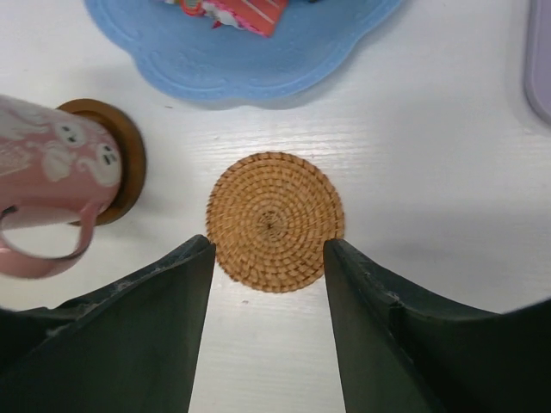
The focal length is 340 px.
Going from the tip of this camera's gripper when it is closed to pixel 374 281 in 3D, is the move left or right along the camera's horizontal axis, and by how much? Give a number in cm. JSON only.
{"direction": "right", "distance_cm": 3.0}

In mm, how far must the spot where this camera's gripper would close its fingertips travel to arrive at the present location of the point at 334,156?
120

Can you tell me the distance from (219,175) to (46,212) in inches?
4.66

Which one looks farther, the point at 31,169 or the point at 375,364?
the point at 31,169

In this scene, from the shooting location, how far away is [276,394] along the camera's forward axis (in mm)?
262

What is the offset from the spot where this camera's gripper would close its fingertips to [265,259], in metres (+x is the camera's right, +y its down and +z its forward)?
(-0.003, 0.024, 0.109)

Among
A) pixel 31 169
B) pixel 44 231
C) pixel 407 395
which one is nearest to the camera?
pixel 407 395

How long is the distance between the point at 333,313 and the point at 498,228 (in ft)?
0.526

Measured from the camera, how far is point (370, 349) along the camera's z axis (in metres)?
0.083

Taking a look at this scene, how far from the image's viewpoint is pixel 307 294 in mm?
254

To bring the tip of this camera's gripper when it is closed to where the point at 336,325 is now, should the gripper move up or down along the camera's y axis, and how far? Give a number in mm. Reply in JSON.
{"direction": "down", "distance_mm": 26}

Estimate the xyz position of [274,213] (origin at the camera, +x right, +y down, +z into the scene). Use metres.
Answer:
(0.001, 0.007, 0.256)

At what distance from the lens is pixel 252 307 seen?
0.264 m

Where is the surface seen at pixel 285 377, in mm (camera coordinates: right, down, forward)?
(9, 134, 260)

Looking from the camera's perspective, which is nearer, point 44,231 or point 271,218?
point 271,218

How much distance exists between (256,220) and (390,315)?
19.3 centimetres

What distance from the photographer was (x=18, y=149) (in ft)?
0.602

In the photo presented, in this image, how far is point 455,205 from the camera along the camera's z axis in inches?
9.01

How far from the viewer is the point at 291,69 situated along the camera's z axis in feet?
0.792

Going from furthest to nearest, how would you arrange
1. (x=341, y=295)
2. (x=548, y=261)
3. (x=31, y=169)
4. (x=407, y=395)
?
1. (x=548, y=261)
2. (x=31, y=169)
3. (x=341, y=295)
4. (x=407, y=395)

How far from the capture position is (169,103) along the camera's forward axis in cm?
27.5

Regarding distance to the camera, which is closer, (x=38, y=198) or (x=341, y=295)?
(x=341, y=295)

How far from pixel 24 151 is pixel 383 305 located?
8.06 inches

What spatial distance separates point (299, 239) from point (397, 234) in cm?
7.0

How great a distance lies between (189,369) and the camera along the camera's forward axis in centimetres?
11.2

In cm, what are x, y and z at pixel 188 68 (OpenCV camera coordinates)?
(-6.5, -10.5, 25.9)

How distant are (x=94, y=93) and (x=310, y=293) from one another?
0.816 ft
